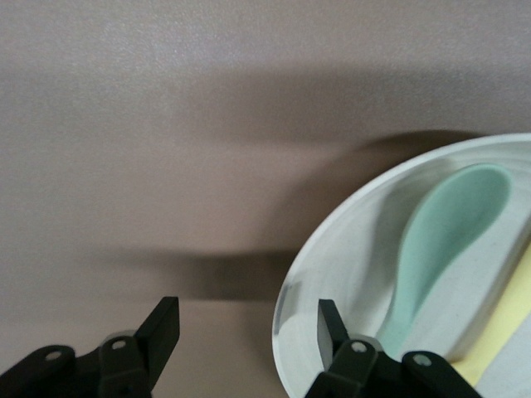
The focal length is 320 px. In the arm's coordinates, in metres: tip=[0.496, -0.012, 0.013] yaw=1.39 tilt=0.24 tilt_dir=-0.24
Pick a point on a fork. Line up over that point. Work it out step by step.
Fork: pixel (508, 323)
Where the gripper would land: (250, 301)
Error right in the picture ≈ 0.141 m
Error up in the picture ≈ -0.011 m
Picture right, in the arm's axes = (cos(yaw), sin(yaw)) = (cos(1.39), sin(1.39)) = (0.180, 0.984)
Picture up, in the arm's axes = (-sin(yaw), cos(yaw)) = (-0.984, 0.180)
Move = error right * picture right + error up * picture up = 0.141 * (0.180, 0.984) + (-0.011) * (-0.984, 0.180) = (0.036, 0.137) m
Goal = tip + move = (0.496, -0.012) + (0.036, 0.137) = (0.532, 0.125) m
Length of the move = sqrt(0.036^2 + 0.137^2) = 0.142 m
Already lined up (within 0.02 m)? 0.142 >= 0.02, so no
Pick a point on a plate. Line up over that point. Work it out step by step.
Plate: pixel (348, 265)
Where the gripper would land: (250, 301)
Error right in the picture ≈ 0.053 m
Error up in the picture ≈ 0.024 m
Picture right, in the arm's axes = (cos(yaw), sin(yaw)) = (cos(1.39), sin(1.39)) = (0.180, 0.984)
Picture up, in the arm's axes = (-sin(yaw), cos(yaw)) = (-0.984, 0.180)
Move = error right * picture right + error up * picture up = 0.053 * (0.180, 0.984) + 0.024 * (-0.984, 0.180) = (-0.014, 0.056) m
Goal = tip + move = (0.496, -0.012) + (-0.014, 0.056) = (0.482, 0.044) m
Length of the move = sqrt((-0.014)^2 + 0.056^2) = 0.058 m
Already lined up (within 0.02 m)? 0.058 >= 0.02, so no
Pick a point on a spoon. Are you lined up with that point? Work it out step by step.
Spoon: pixel (440, 240)
Where the gripper would land: (250, 301)
Error right in the picture ≈ 0.093 m
Error up in the picture ≈ 0.043 m
Picture right, in the arm's axes = (cos(yaw), sin(yaw)) = (cos(1.39), sin(1.39)) = (0.180, 0.984)
Picture up, in the arm's axes = (-sin(yaw), cos(yaw)) = (-0.984, 0.180)
Move = error right * picture right + error up * picture up = 0.093 * (0.180, 0.984) + 0.043 * (-0.984, 0.180) = (-0.026, 0.099) m
Goal = tip + move = (0.496, -0.012) + (-0.026, 0.099) = (0.470, 0.087) m
Length of the move = sqrt((-0.026)^2 + 0.099^2) = 0.102 m
Lined up (within 0.02 m)? 0.102 >= 0.02, so no
